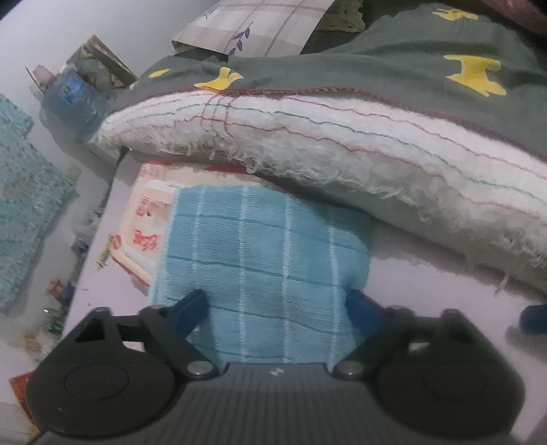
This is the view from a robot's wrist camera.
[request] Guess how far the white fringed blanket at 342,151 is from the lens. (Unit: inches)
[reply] Roughly 4.8 inches.
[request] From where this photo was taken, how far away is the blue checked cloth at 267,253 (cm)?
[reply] Estimated at 14.3 centimetres.
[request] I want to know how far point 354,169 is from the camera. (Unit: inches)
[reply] Maybe 4.9 inches.
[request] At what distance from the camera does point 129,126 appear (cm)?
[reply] 22.6 centimetres from the camera.
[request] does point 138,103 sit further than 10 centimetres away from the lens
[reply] yes
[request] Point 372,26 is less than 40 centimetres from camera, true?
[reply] yes
